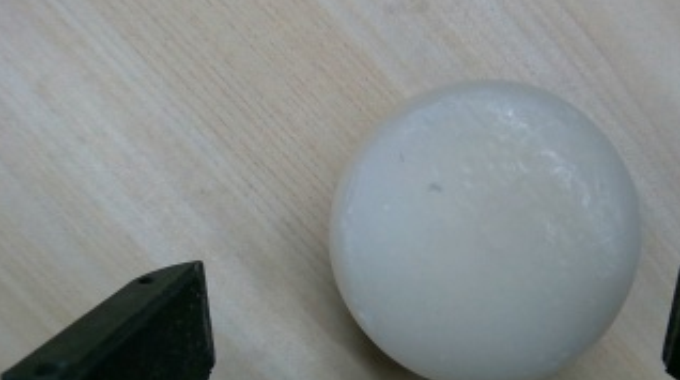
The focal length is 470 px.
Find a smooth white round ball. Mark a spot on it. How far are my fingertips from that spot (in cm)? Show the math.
Where the fingertips would meet: at (431, 274), depth ≈ 11.2 cm
Smooth white round ball: at (486, 233), depth ≈ 9.1 cm
Ahead = object depth − fingertip depth = 9.1 − 11.2 = -2.1 cm
Right of the fingertips ≈ 0.9 cm
Down from the fingertips ≈ -0.9 cm
Distance = √(ahead² + right² + down²) = √((-2.1)² + 0.9² + (-0.9)²) = 2.5 cm
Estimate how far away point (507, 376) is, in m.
0.096
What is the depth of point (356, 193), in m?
0.093
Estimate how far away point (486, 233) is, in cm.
9.1
